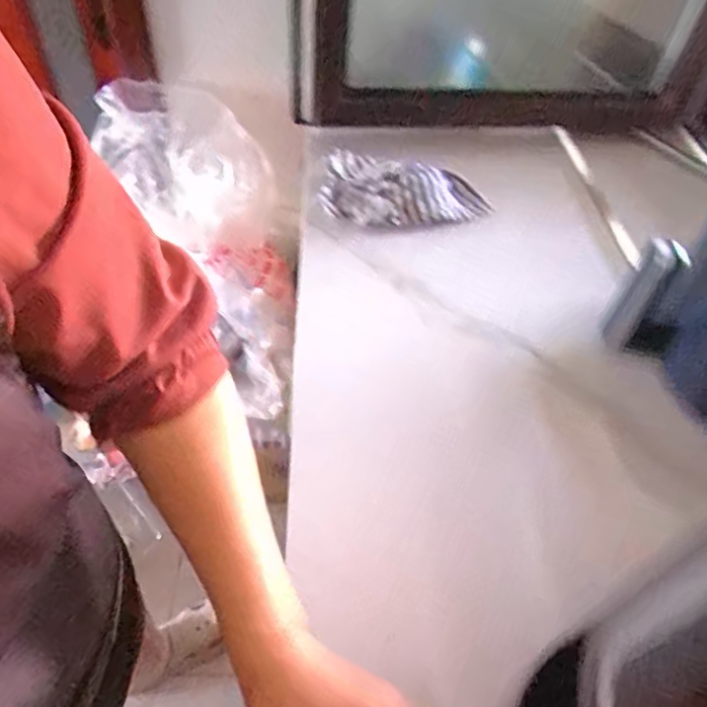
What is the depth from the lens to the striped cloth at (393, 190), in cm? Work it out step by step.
Edges: (320, 183), (491, 211)
Physical size parallel to the image plane ≈ 21.5 cm
Size in pixels = √((491 - 320)² + (211 - 183)²) = 173 px
Focal length ≈ 550 px
Depth = focal length × physical size / size in pixels = 550 × 21.5 / 173 = 68.4 cm
